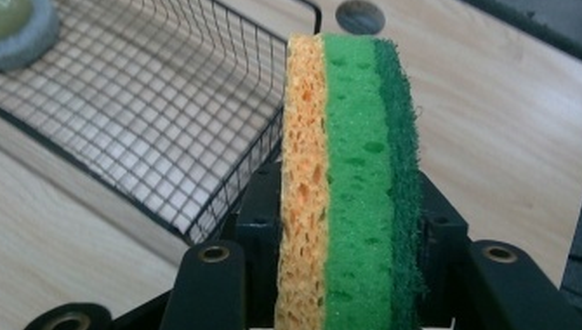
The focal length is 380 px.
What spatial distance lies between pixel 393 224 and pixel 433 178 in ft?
0.854

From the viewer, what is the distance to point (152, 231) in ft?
0.898

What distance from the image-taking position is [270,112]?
1.039 ft

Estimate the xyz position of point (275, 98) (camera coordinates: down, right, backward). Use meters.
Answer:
(-0.057, -0.013, -0.322)

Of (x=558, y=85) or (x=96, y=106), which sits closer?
(x=96, y=106)

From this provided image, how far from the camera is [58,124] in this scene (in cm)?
29.8

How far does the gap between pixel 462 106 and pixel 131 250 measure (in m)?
0.298

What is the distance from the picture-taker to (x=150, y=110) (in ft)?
1.013

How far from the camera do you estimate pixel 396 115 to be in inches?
2.86

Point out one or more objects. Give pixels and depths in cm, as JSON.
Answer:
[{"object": "sponge", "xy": [350, 212], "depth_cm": 6.7}, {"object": "basket", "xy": [153, 108], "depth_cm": 31.0}]

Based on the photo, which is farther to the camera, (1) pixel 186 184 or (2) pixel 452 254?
(1) pixel 186 184

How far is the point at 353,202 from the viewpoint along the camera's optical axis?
6.8 centimetres

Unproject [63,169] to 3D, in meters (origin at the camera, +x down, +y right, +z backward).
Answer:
(0.003, -0.169, -0.286)

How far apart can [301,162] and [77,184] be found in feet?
0.868

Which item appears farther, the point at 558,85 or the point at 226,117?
the point at 558,85

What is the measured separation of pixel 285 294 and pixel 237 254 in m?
0.012

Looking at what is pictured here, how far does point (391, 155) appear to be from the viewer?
0.228ft

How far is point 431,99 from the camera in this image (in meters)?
0.336
